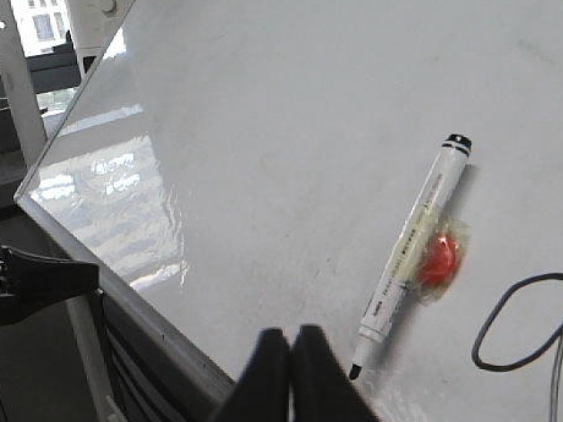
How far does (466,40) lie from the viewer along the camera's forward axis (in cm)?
37.5

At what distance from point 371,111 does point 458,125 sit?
0.076 m

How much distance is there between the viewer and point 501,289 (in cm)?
28.6

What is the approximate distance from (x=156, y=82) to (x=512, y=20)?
472mm

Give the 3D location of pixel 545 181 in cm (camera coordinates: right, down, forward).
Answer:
(13.0, -1.4, 29.4)

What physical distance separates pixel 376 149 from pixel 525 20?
0.378ft

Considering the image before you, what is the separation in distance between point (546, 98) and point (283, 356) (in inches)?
10.69

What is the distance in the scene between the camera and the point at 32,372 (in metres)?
1.083

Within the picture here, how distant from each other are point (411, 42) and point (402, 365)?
22.4cm

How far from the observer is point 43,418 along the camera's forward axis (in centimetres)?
111.5

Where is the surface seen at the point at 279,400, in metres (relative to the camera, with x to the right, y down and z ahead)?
(0.000, 0.027, 0.084)

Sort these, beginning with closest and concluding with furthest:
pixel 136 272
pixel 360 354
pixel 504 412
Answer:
pixel 504 412 < pixel 360 354 < pixel 136 272

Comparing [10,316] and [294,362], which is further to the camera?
[10,316]

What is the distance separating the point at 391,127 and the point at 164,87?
38.3 cm

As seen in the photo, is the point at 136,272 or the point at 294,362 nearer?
the point at 294,362

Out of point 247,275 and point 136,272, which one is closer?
point 247,275

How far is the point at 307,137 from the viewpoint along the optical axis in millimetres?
453

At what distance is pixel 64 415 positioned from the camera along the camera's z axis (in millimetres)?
1133

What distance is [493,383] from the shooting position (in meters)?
0.268

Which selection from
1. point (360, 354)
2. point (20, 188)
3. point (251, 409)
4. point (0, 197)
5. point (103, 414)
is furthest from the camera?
point (103, 414)

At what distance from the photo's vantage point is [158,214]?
57.0 centimetres

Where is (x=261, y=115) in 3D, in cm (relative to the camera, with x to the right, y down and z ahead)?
(-1.7, -8.2, 51.6)

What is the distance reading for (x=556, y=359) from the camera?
0.254 m
